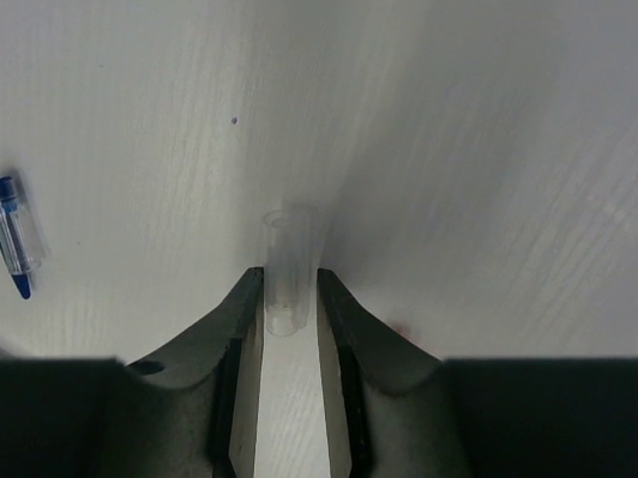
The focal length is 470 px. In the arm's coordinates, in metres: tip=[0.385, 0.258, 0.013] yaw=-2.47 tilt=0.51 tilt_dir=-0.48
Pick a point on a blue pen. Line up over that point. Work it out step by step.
Blue pen: at (17, 239)
Where the gripper would land: (291, 274)
Offset right in the image ~ -0.098 m
Offset up in the image ~ 0.005 m
Image right, in the arm's axes = (cos(yaw), sin(yaw)) = (cos(-2.47), sin(-2.47)) = (-0.783, -0.622)
Image up, in the arm's axes = (-sin(yaw), cos(yaw)) = (0.622, -0.783)
Move = offset right * image right + offset up * image up = -0.098 * (-0.783, -0.622) + 0.005 * (0.622, -0.783) = (0.080, 0.057) m
Goal = tip + move = (0.385, 0.258) + (0.080, 0.057) = (0.465, 0.315) m
Length of the move = sqrt(0.080**2 + 0.057**2) = 0.098 m
Lined up before the move (within 0.02 m)? 0.098 >= 0.02, so no
